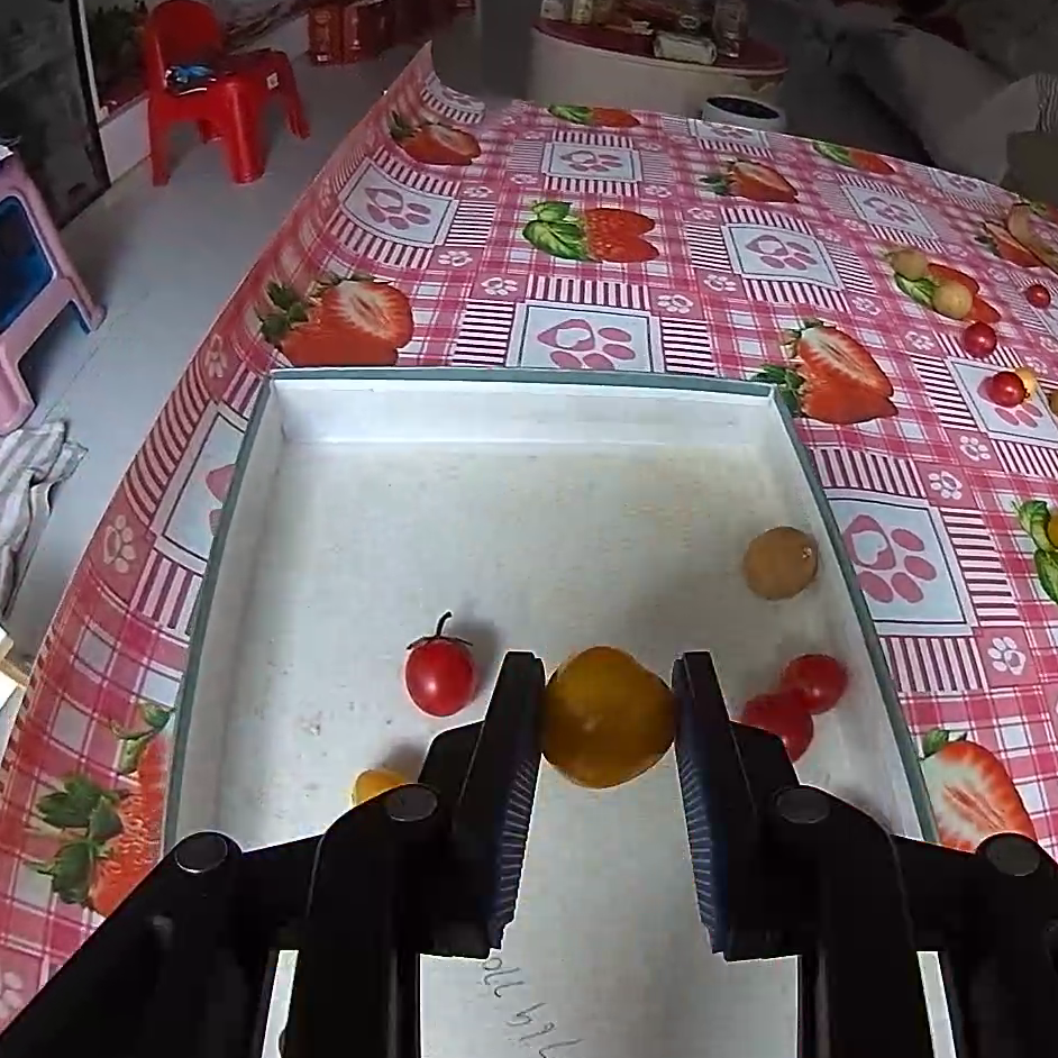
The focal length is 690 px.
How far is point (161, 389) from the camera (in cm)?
105.6
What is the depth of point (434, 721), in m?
0.20
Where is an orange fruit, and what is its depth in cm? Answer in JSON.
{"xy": [604, 712], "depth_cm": 10.4}
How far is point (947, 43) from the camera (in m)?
2.04
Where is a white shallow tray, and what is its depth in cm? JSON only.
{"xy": [567, 514], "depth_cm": 26.3}
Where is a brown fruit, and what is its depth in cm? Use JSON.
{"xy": [780, 566], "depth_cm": 23.8}
